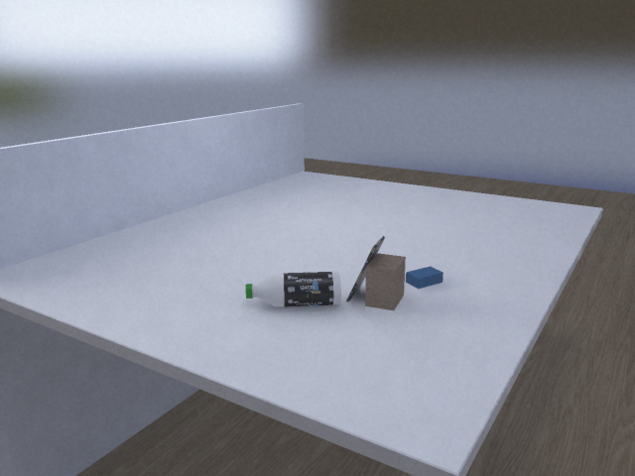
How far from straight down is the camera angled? 71 deg
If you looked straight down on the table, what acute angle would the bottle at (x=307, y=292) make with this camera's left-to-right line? 4 deg
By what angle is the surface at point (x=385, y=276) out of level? 90 deg
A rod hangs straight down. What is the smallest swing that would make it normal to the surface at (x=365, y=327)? 0 deg
